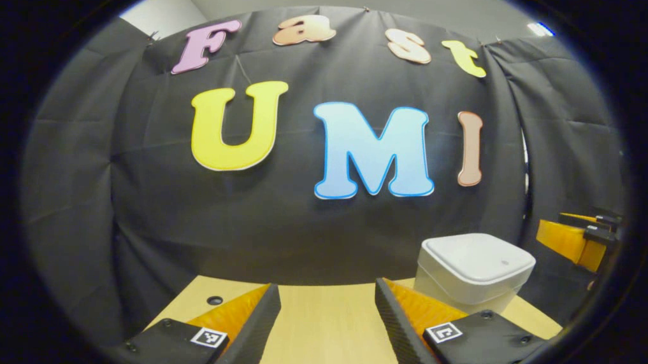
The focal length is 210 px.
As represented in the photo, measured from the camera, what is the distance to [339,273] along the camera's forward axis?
2.056 ft

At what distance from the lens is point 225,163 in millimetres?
574

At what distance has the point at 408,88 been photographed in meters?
0.617

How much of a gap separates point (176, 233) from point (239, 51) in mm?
796

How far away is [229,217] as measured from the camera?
1.919 feet

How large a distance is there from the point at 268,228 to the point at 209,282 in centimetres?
35.2

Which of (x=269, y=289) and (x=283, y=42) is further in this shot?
(x=283, y=42)

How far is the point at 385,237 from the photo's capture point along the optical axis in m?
0.632

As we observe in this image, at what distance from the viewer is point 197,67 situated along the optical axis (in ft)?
1.846

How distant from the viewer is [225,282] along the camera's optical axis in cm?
59.4

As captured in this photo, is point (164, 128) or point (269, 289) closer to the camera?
point (269, 289)

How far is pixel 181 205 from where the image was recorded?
22.35 inches

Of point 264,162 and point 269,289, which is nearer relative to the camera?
point 269,289

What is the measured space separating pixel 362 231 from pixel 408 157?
1.001 feet

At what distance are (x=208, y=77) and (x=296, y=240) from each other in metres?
0.727

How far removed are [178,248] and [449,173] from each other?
1006mm

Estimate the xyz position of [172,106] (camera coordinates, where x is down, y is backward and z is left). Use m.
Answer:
(-0.333, -0.556, 0.560)

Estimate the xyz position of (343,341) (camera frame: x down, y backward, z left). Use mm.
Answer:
(441, -352, -50)

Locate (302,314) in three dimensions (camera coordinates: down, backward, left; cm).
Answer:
(42.8, -46.8, 6.2)

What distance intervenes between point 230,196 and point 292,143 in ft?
0.872

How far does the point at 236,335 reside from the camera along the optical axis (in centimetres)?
6.3
